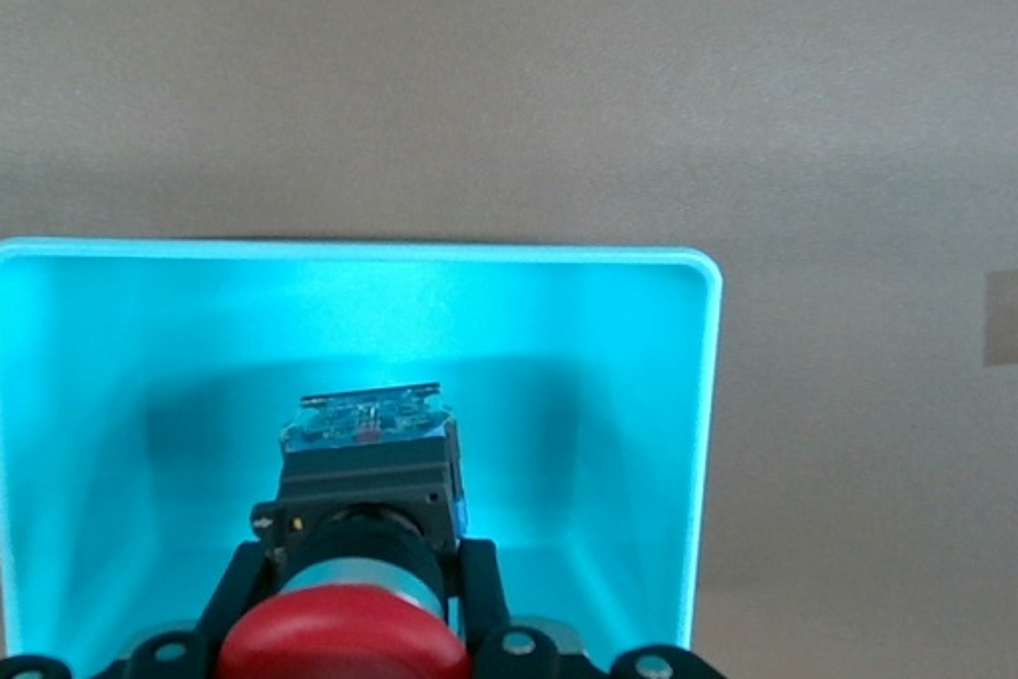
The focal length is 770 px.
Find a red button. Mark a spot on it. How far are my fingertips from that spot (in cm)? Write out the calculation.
Where the fingertips would meet: pixel (366, 585), depth ≈ 16.4 cm
Red button: pixel (335, 674), depth ≈ 10.8 cm
Forward = object depth − fingertip depth = 10.8 − 16.4 = -5.6 cm
Right of the fingertips ≈ -0.1 cm
Down from the fingertips ≈ -0.9 cm
Straight-line distance = √(forward² + right² + down²) = √((-5.6)² + (-0.1)² + (-0.9)²) = 5.7 cm
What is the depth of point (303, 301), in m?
0.22
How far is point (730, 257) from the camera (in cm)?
22.6
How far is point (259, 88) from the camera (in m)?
0.21
